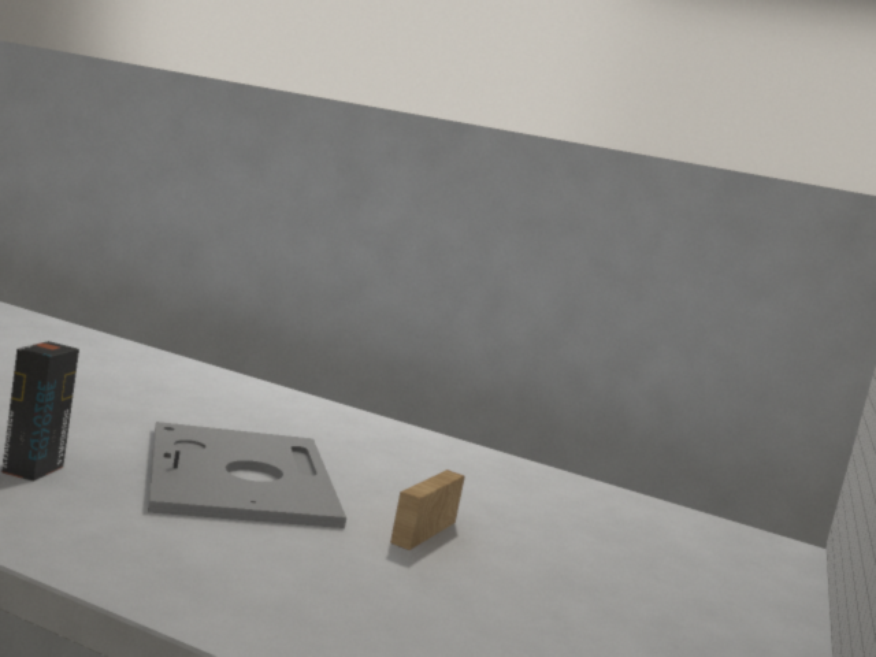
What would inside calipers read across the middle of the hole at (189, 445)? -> roughly 0.030 m
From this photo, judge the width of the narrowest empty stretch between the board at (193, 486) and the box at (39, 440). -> roughly 0.071 m
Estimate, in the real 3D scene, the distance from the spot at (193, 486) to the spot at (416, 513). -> roughly 0.190 m
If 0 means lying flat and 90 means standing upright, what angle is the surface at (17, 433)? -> roughly 90°
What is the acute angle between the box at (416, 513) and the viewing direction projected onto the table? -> roughly 24°
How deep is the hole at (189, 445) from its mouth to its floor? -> roughly 0.003 m
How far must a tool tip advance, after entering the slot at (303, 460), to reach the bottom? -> roughly 0.006 m
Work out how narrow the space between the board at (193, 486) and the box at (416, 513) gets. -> roughly 0.041 m
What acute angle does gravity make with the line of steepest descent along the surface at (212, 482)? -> roughly 90°
